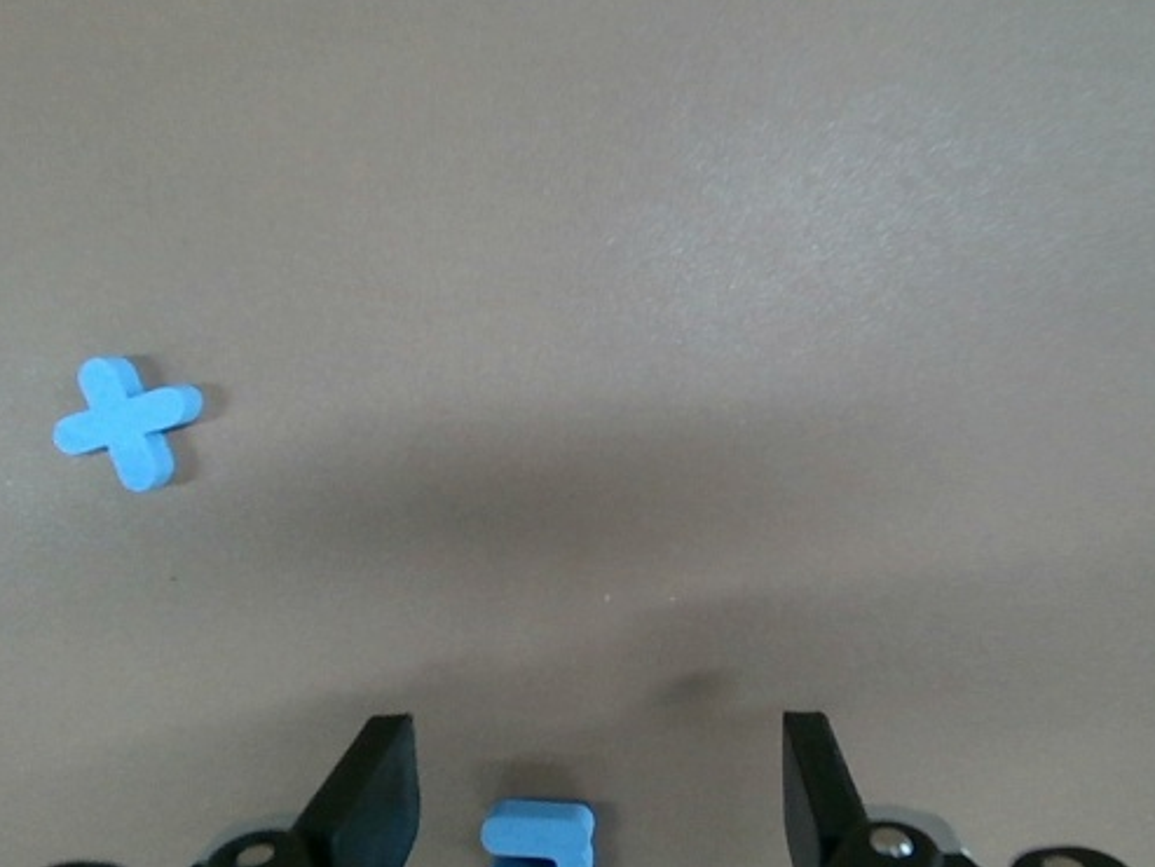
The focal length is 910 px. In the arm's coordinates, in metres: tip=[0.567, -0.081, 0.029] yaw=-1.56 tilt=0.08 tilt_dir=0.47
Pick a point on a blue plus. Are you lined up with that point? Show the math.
Blue plus: at (127, 418)
Where the gripper would land: (611, 687)
Offset right in the picture ≈ -0.101 m
Offset up in the picture ≈ 0.061 m
Picture right, in the arm's axes = (cos(yaw), sin(yaw)) = (cos(-1.56), sin(-1.56)) = (0.011, -1.000)
Picture up, in the arm's axes = (-sin(yaw), cos(yaw)) = (1.000, 0.011)
Move = offset right × picture right + offset up × picture up = -0.101 × (0.011, -1.000) + 0.061 × (1.000, 0.011) = (0.060, 0.102) m
Target = tip + move = (0.567, -0.081) + (0.060, 0.102) = (0.627, 0.021) m
Distance to move = √(0.060² + 0.102²) = 0.118 m
Lined up (within 0.02 m)? 0.118 ≥ 0.02, so no
